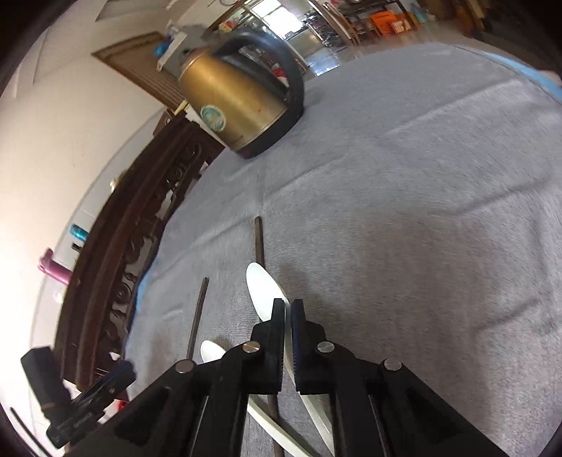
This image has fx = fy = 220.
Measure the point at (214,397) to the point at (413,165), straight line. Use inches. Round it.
It's about 7 inches.

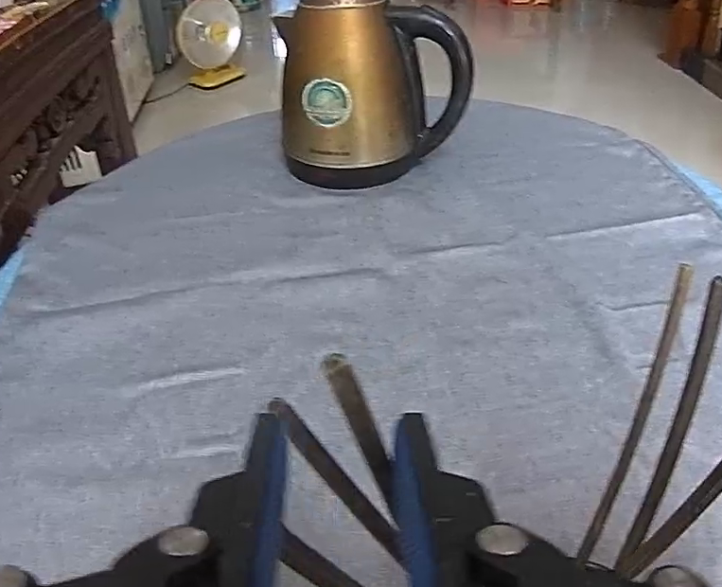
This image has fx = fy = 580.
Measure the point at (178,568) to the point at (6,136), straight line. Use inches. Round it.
It's about 26 inches.

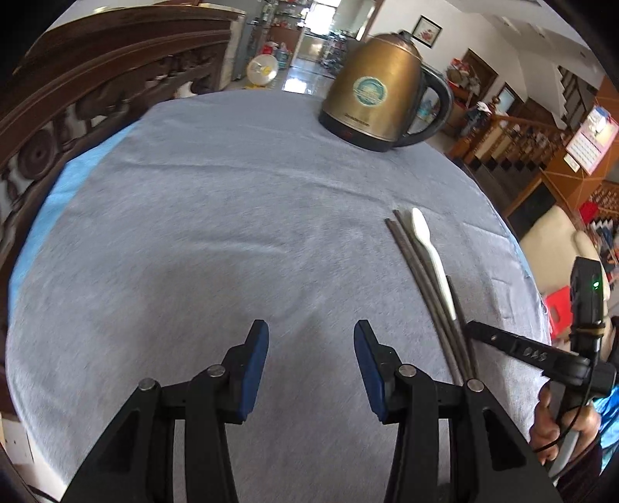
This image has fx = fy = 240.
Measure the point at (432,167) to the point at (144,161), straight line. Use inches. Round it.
It's about 22 inches.

